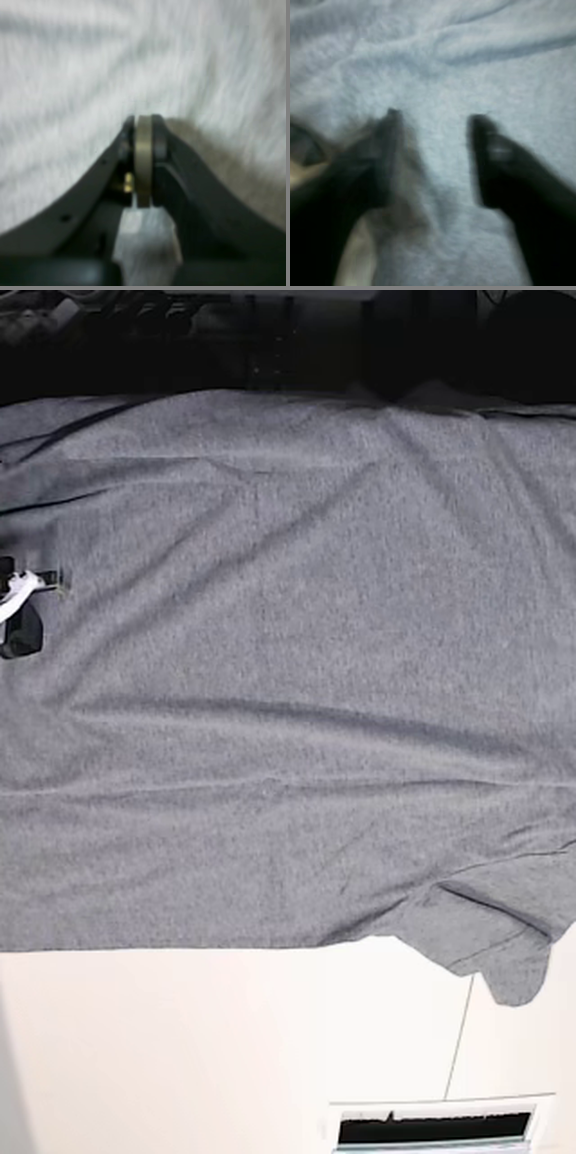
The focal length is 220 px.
Q1. Depth of the spot at pixel x=6, y=54 from the viewer? Measure in millimetres.
A1. About 166 mm

Q2. Depth of the cloth @ x=12, y=79 from the viewer? Measure in millimetres.
A2. About 167 mm

Q3. Depth of the spot at pixel x=23, y=101 from the viewer? Measure in millimetres.
A3. About 167 mm

Q4. Depth of the spot at pixel x=37, y=179 from the viewer? Measure in millimetres.
A4. About 170 mm

Q5. Depth of the spot at pixel x=112, y=50 from the viewer? Measure in millimetres.
A5. About 144 mm

Q6. Depth of the spot at pixel x=230, y=46 from the viewer? Measure in millimetres.
A6. About 125 mm

Q7. Determine the distance from the cloth @ x=12, y=79 to the spot at pixel x=6, y=54. Measure in millimetres.
A7. About 19 mm

